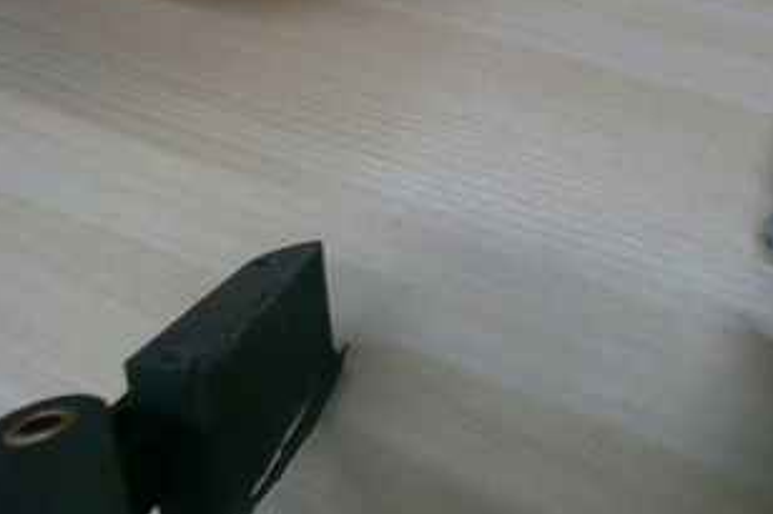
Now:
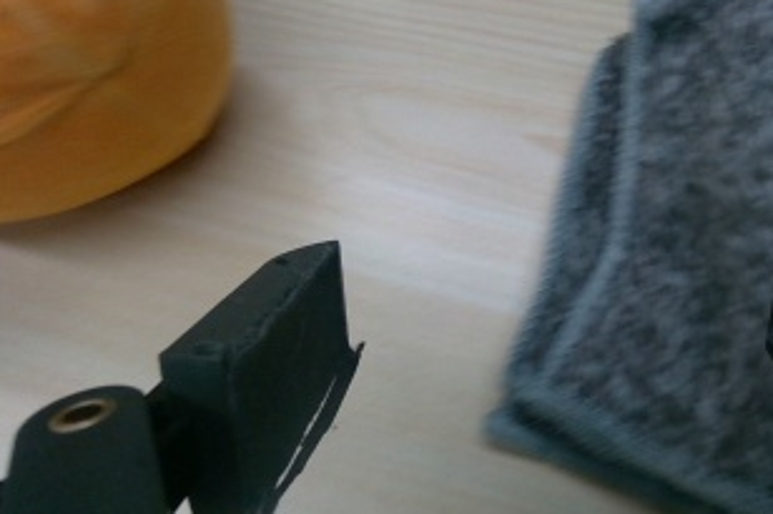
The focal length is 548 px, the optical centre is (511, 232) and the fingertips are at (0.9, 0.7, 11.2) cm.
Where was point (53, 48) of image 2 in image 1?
out of view
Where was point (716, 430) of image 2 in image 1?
out of view
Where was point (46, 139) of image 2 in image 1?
out of view
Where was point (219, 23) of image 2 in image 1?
out of view
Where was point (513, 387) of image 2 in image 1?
out of view
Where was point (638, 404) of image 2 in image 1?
out of view
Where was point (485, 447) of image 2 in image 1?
[771, 257]
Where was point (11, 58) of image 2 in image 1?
out of view
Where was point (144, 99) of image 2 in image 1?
out of view
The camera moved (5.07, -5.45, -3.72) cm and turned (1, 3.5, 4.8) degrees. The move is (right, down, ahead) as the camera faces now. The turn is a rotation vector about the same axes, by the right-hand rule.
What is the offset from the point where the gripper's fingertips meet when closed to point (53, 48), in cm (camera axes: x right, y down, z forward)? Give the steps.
Same point in image 1: out of view, so can't triangulate
Estimated depth ≈ 13.1 cm
Right of the camera ≈ -11.1 cm
Down from the camera ≈ -4.5 cm
Offset = (right, down, depth) − fingertips = (-11.1, -4.5, 13.1) − (0.9, 0.7, 11.2) = (-12.0, -5.2, 1.9) cm
Would the fingertips close on that exact spot? no
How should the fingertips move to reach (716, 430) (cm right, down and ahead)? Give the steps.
Same point in image 1: out of view, so can't triangulate
Estimated depth ≈ 13.0 cm
Right of the camera = (x − centre x) × depth / focal length = (716 − 511) × 13.0 / 548 = 4.9 cm
Down from the camera = (y − centre y) × depth / focal length = (430 − 232) × 13.0 / 548 = 4.7 cm
Offset = (right, down, depth) − fingertips = (4.9, 4.7, 13.0) − (0.9, 0.7, 11.2) = (4.0, 4.0, 1.8) cm
Would the fingertips close on that exact spot? no
